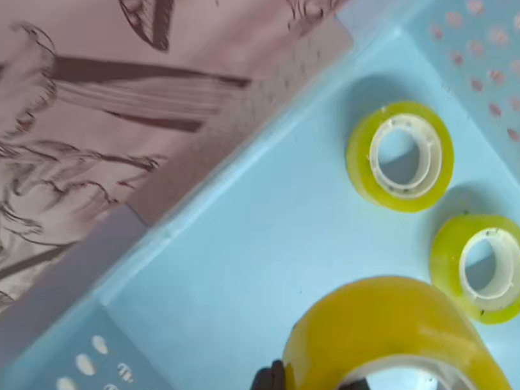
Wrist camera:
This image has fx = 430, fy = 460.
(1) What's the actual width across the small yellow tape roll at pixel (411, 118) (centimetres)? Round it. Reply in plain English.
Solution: The small yellow tape roll at pixel (411, 118) is roughly 5 cm across.
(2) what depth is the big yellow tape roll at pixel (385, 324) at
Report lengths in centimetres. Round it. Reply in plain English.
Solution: Measured from the camera, the big yellow tape roll at pixel (385, 324) is 9 cm away.
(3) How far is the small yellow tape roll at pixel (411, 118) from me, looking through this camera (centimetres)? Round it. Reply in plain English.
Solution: From where the picture was taken, the small yellow tape roll at pixel (411, 118) is about 20 cm away.
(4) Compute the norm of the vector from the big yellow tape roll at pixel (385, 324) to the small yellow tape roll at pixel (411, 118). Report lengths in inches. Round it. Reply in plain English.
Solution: Taking depth into account, the big yellow tape roll at pixel (385, 324) and the small yellow tape roll at pixel (411, 118) are 5 in apart.
